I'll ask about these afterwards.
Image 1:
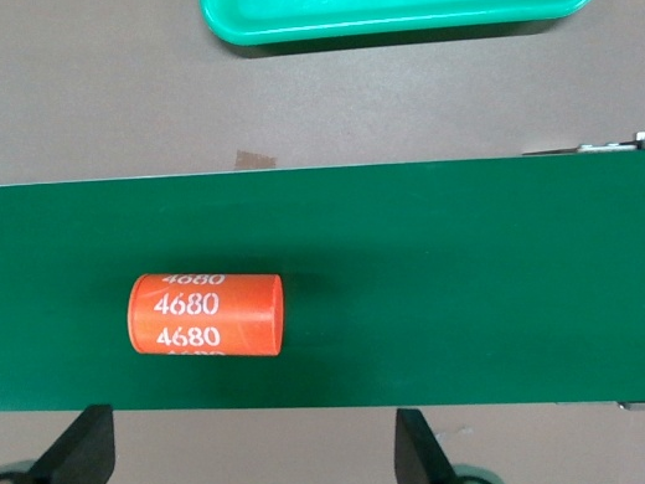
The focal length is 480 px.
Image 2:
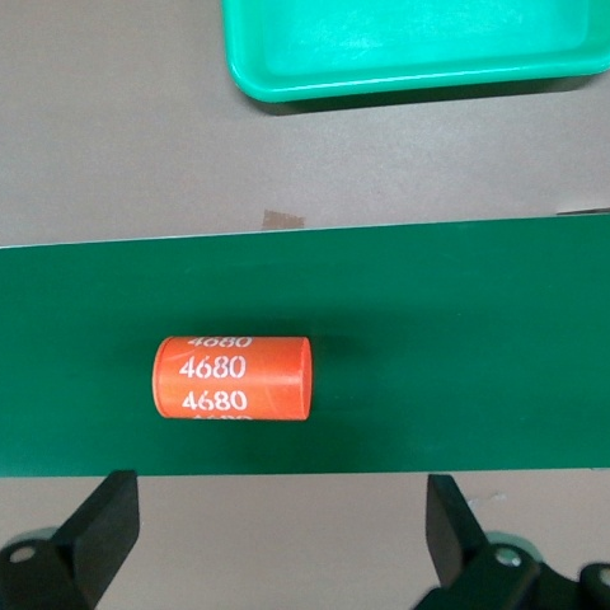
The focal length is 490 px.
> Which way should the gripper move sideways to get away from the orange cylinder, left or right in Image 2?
right
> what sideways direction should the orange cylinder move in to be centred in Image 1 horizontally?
right
